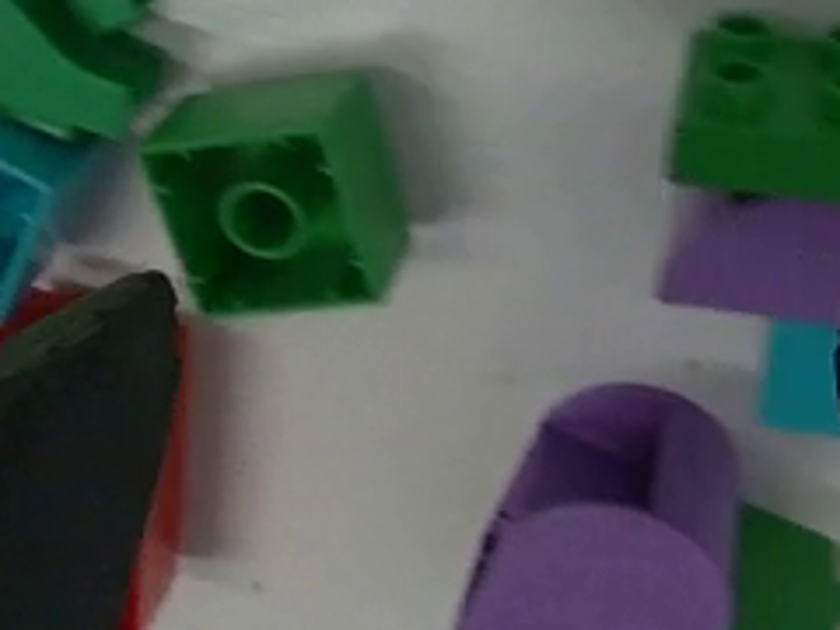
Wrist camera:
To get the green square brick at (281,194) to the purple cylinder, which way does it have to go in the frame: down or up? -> down
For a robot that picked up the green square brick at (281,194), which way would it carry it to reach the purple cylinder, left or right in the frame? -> right
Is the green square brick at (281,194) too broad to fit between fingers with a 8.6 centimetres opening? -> no
